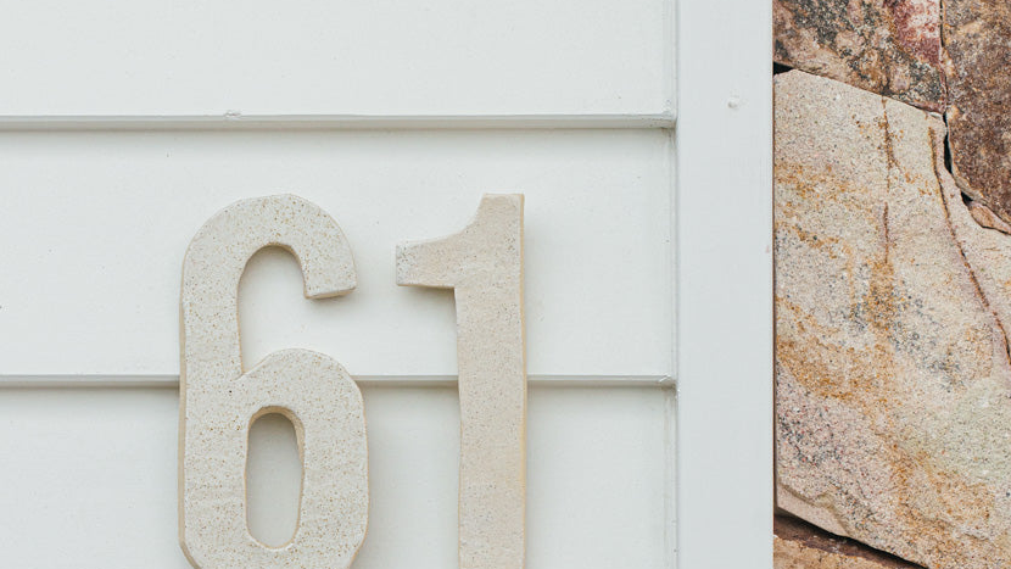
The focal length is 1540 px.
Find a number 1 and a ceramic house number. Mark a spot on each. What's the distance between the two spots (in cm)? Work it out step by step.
Number 1: pixel (484, 385), depth ≈ 81.6 cm
Ceramic house number: pixel (340, 400), depth ≈ 82.0 cm
Offset across the image ≈ 7.7 cm
Depth offset = 82.0 − 81.6 = 0.4 cm
Straight-line distance = √(offset across the image² + depth offset²) = √(7.7² + 0.4²) = 7.7 cm
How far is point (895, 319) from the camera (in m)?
0.91
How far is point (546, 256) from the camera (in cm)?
83.3
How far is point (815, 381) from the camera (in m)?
0.92
